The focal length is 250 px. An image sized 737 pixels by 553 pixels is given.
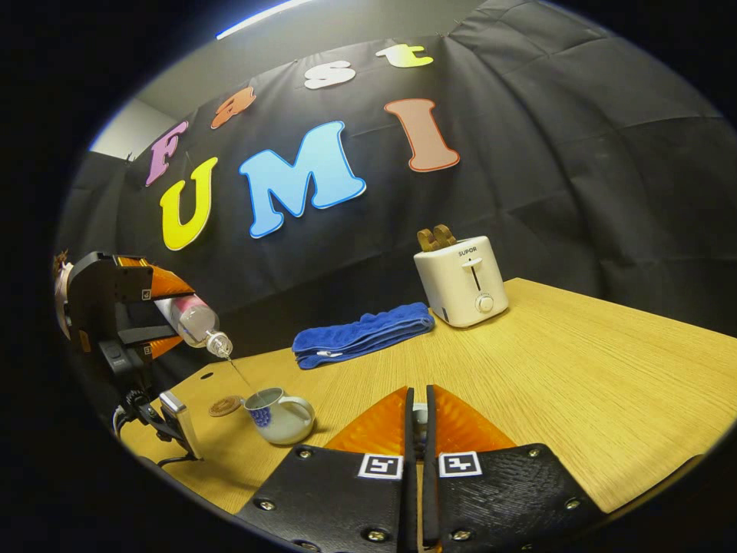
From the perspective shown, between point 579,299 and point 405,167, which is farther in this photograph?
point 405,167

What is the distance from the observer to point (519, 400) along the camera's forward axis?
0.568 feet

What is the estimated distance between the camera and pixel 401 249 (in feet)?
2.245

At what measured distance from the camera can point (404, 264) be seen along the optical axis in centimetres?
68.8

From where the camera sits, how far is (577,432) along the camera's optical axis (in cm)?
9.5

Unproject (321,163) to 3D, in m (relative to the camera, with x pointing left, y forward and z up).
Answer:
(0.158, 0.668, 0.381)

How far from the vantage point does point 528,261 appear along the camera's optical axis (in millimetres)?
629

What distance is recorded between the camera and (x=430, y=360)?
35.0 centimetres

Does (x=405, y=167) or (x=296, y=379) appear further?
(x=405, y=167)

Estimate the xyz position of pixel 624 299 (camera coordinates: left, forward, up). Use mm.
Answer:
(-689, 394, -68)

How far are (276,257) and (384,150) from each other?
47.9cm

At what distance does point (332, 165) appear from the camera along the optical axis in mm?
665

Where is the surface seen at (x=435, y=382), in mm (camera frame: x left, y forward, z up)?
(-80, 276, -152)

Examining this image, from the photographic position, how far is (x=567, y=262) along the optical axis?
540mm

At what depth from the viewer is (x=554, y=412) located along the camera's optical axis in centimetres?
13.3

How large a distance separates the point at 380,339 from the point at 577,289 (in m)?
0.593

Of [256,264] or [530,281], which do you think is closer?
[530,281]

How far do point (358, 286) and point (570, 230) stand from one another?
646 millimetres

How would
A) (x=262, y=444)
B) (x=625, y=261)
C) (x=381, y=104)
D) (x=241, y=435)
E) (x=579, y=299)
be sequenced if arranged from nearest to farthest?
1. (x=262, y=444)
2. (x=241, y=435)
3. (x=579, y=299)
4. (x=625, y=261)
5. (x=381, y=104)

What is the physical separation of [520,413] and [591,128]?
30.09 inches

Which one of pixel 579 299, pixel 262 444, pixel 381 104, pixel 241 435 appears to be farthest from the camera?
pixel 381 104

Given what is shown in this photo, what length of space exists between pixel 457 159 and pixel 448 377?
2.305 feet

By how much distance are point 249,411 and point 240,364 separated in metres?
0.577
